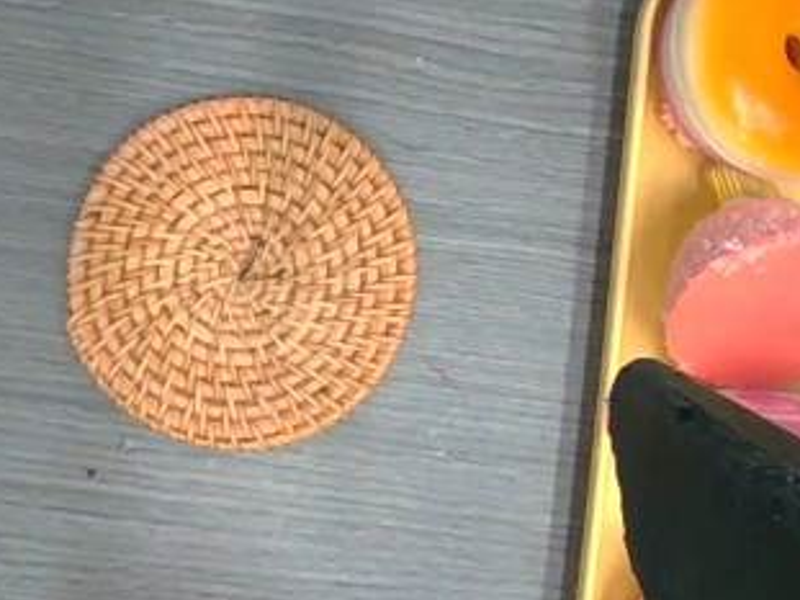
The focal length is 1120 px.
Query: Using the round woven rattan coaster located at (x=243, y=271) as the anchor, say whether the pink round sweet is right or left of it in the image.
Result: Right.
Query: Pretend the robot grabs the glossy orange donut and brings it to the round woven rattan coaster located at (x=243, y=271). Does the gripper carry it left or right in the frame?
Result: Left.
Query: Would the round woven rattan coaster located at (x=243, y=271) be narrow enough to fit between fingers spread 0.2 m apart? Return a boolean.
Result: True
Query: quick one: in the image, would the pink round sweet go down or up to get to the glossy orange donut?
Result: Up.
